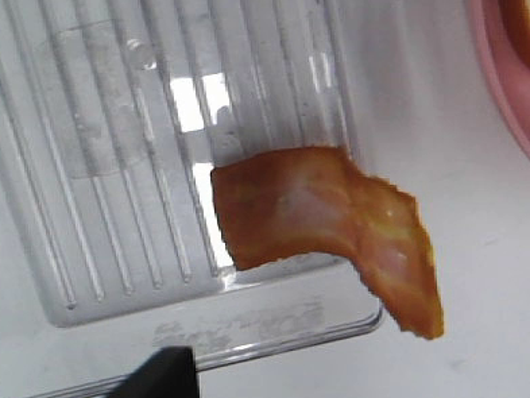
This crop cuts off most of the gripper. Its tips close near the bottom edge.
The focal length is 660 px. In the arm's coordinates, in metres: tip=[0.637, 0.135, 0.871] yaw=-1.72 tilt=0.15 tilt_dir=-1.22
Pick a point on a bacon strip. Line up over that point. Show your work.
Bacon strip: pixel (329, 225)
Going straight down, the gripper lands at: (313, 199)
Offset right in the image ≈ 0.005 m
Offset up in the image ≈ -0.009 m
Image right, in the arm's axes = (cos(yaw), sin(yaw)) = (cos(-1.72), sin(-1.72)) = (-0.149, -0.989)
Image up, in the arm's axes = (-sin(yaw), cos(yaw)) = (0.989, -0.149)
Move = offset right * image right + offset up * image up = 0.005 * (-0.149, -0.989) + (-0.009) * (0.989, -0.149) = (-0.010, -0.004) m
Target = tip + move = (0.637, 0.135) + (-0.010, -0.004) = (0.627, 0.131) m
Distance to move = sqrt((-0.010)^2 + (-0.004)^2) = 0.011 m
Lined up before the move (within 0.02 m)? 0.011 < 0.02, so yes
